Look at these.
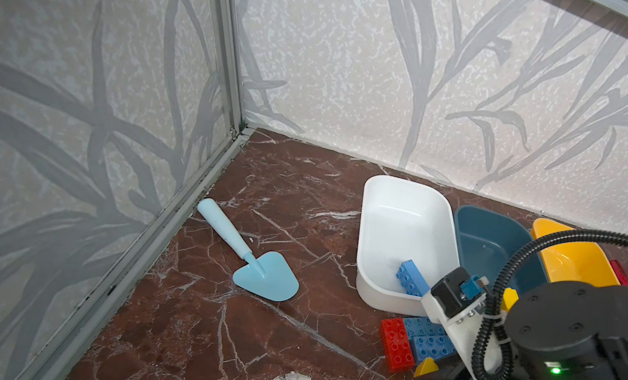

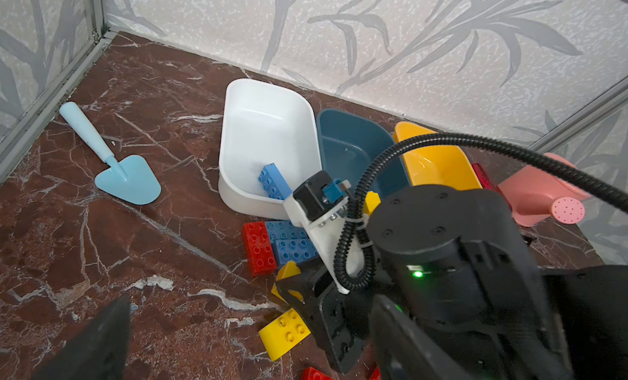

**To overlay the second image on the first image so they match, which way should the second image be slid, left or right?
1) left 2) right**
2

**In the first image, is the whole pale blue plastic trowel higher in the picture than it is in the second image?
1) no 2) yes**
1

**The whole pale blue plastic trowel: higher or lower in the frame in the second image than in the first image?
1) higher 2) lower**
1

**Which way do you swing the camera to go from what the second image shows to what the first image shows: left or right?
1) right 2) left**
2

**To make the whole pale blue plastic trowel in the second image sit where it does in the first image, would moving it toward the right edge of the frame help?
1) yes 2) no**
1

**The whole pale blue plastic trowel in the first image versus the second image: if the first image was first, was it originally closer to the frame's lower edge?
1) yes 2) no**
1

